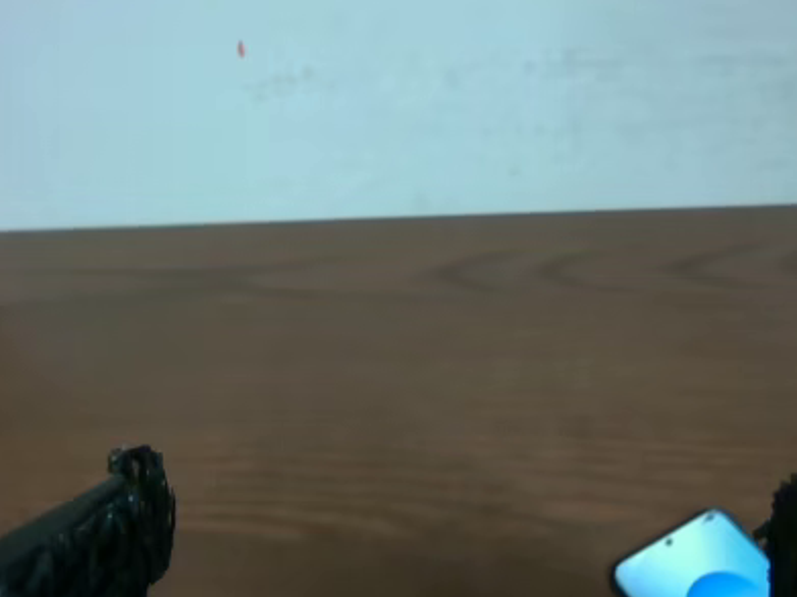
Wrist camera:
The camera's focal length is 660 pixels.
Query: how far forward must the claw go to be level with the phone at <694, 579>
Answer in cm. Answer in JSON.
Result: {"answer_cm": 15.2}
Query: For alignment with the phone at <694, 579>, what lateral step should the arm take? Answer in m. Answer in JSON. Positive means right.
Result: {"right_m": 0.109}
